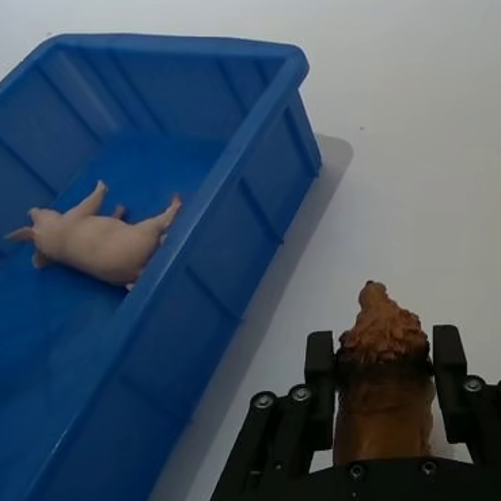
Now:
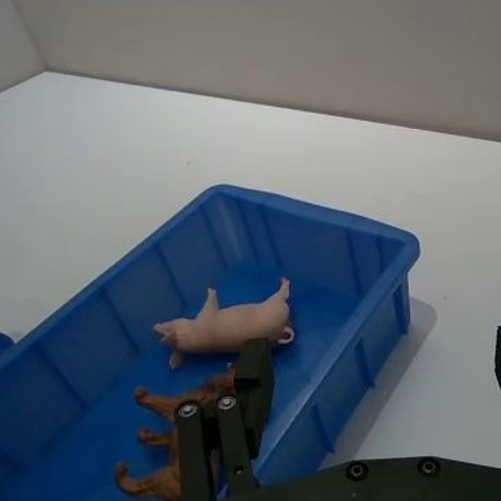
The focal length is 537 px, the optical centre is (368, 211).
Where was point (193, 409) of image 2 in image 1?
on the gripper
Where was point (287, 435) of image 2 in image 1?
[147, 314]
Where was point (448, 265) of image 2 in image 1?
[363, 92]
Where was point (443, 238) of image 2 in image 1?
[354, 62]
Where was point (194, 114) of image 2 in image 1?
out of view
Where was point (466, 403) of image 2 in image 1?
[394, 242]
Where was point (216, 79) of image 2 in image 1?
out of view
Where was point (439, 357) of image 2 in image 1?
[358, 196]
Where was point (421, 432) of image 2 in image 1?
[344, 283]
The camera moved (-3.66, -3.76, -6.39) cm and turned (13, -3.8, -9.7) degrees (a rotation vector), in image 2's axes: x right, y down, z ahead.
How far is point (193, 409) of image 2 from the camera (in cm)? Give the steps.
Match in image 1: it moves with the camera, so can't triangulate
Estimated depth ≈ 14.6 cm
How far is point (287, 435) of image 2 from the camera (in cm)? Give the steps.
Match in image 1: (147, 314)
Lens distortion: small
Corrected for the turn = (147, 314) rotated by (-13, 3.8, 9.7) degrees = (150, 405)
Parallax in x = 150 − 287 = -137 px
Pixels from centre = 150 − 368 = -218 px
Depth = (focal length × move right − pixels from centre × move ahead) ÷ parallax = (537 × (-3.66) − (-218) × (-6.39)) ÷ (-137) = (-1965.42 − 1393.02) ÷ (-137) = -3358.44 ÷ (-137) = 24.5 cm
